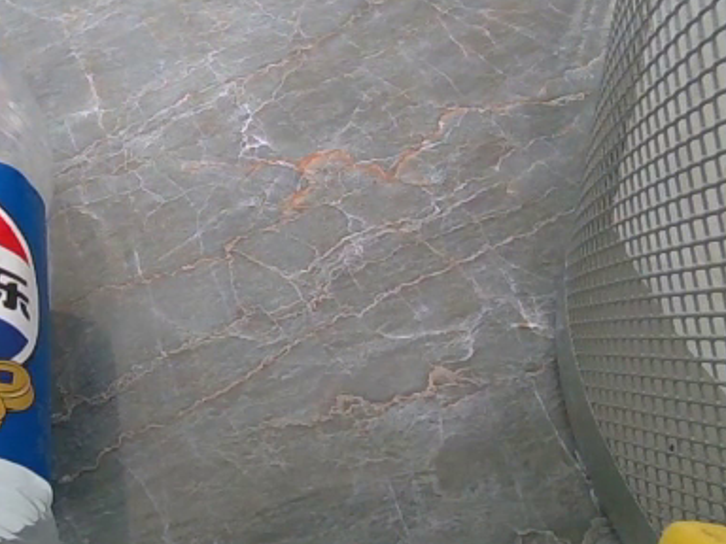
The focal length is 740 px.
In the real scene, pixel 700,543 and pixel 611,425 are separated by 6 centimeters, point to point.
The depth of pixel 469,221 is 21 centimeters.
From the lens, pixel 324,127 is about 24 centimeters away.
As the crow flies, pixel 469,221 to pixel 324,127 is 6 centimeters.
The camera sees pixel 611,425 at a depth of 15 centimeters.
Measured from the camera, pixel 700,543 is 9 centimeters away.
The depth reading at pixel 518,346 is 18 centimeters.
